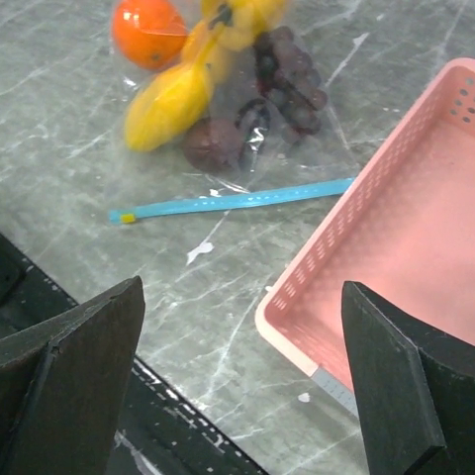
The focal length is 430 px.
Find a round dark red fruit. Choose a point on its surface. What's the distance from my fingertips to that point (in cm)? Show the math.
Where the fingertips would meet: pixel (242, 289), depth: about 14.9 cm
Round dark red fruit: pixel (212, 145), depth: about 42.2 cm
Ahead = object depth - fingertip depth = 42.2 - 14.9 = 27.3 cm
Right of the fingertips: about -4.0 cm
Down from the fingertips: about -10.7 cm
Straight-line distance = sqrt(ahead^2 + right^2 + down^2) = sqrt(27.3^2 + (-4.0)^2 + (-10.7)^2) = 29.6 cm
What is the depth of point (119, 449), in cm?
40.5
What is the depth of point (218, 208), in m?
0.450
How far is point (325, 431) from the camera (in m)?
0.388
